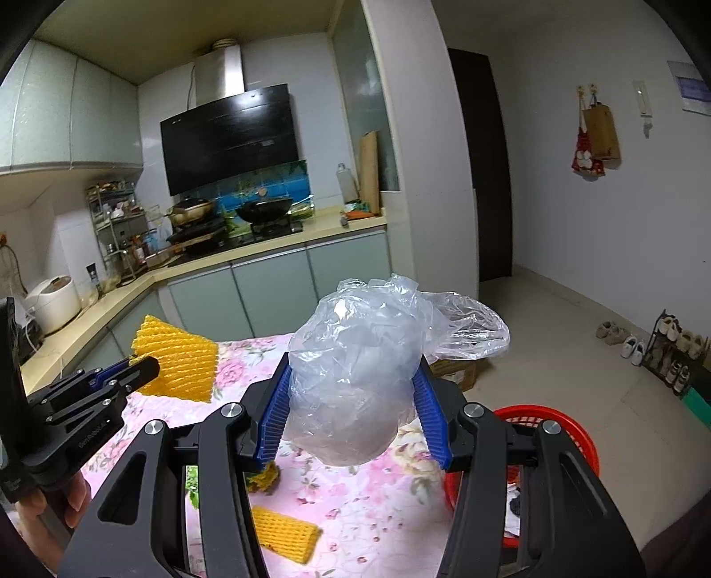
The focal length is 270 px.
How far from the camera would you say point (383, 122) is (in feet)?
3.142

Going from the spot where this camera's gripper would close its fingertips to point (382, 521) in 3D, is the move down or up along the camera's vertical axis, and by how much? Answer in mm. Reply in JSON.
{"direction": "down", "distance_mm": 191}

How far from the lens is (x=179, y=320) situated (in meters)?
1.209

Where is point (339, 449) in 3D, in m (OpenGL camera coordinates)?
(-0.006, -0.070, -0.107)

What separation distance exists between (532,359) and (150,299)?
1986 millimetres

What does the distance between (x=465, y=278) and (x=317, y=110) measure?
1.357 m

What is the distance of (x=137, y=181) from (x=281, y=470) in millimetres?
1983

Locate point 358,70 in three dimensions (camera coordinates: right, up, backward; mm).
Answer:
(27, 1094, -1027)

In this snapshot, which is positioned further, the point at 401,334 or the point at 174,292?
the point at 174,292

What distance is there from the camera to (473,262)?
1.116m

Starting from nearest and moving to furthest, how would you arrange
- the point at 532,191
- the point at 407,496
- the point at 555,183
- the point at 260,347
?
the point at 407,496 < the point at 260,347 < the point at 555,183 < the point at 532,191

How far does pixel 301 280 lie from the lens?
4.188 ft

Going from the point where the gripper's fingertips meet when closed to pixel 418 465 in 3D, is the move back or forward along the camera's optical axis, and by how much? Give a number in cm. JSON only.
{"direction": "forward", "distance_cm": 12.8}

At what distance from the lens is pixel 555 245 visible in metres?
1.688

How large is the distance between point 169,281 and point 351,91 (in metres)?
1.410

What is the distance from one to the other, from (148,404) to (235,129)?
1531 millimetres

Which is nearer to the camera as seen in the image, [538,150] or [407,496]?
[407,496]

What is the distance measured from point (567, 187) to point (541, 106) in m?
0.635

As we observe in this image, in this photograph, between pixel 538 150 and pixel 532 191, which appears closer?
pixel 538 150

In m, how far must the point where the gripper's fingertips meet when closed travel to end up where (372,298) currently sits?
0.036

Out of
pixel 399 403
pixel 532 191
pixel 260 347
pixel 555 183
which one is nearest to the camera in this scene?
pixel 399 403

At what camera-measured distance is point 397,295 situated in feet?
0.403

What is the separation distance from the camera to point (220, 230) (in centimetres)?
139.2

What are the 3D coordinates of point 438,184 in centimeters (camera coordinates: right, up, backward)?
(33.1, 41.5, -96.4)

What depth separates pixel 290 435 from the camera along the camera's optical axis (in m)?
0.108

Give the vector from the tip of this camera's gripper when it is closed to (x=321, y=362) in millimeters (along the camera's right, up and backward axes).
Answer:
(-13, 9, 25)

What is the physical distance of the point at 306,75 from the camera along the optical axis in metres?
1.350
